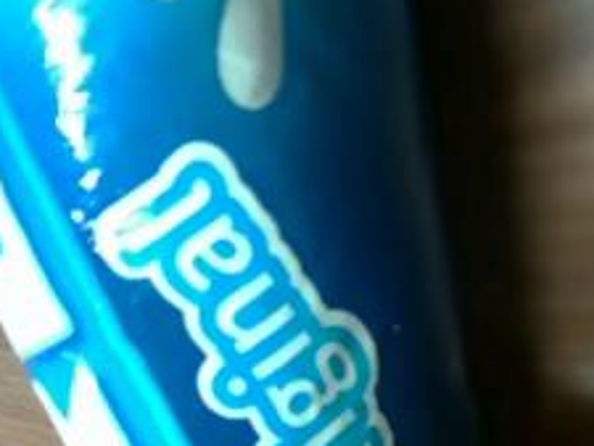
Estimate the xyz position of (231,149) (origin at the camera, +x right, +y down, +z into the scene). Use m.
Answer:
(-0.004, -0.005, 0.058)

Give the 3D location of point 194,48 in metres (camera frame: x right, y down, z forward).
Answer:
(-0.007, -0.011, 0.056)

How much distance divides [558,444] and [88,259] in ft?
0.19

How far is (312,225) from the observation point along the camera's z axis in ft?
0.20

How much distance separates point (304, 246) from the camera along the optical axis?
0.199 feet

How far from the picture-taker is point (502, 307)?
9.0 cm

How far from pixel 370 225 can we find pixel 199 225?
13 mm

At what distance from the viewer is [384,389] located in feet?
0.21

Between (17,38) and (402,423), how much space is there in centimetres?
4.0

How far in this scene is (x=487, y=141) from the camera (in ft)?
0.27

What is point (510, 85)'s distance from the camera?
79 mm

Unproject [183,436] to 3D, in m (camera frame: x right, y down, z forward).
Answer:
(-0.008, 0.016, 0.063)

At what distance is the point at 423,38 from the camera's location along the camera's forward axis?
0.08 meters

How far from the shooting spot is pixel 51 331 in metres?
0.06

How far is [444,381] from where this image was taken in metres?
0.07

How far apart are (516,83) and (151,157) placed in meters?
0.04
